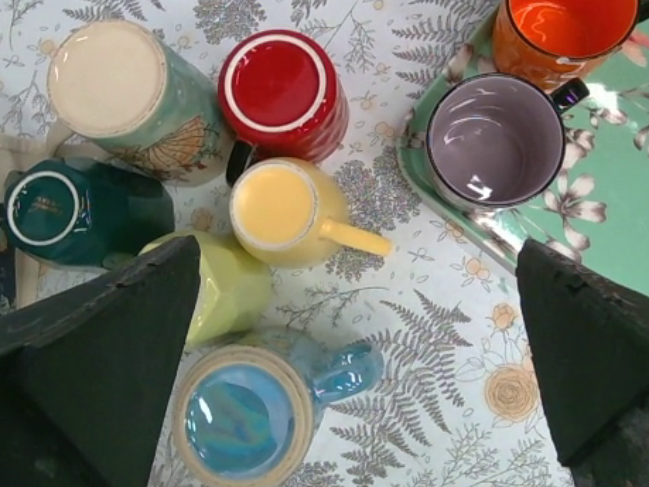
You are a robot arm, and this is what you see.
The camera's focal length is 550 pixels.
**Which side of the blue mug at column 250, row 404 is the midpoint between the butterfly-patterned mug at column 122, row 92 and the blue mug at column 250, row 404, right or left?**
left

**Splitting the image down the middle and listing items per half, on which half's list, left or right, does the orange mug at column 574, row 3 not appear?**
left

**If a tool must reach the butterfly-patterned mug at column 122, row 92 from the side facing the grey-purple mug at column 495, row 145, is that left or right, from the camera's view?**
right

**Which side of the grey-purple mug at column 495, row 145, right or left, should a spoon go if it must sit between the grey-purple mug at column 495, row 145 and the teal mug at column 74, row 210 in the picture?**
left

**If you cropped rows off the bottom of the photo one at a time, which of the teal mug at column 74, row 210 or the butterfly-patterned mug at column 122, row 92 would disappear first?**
the teal mug

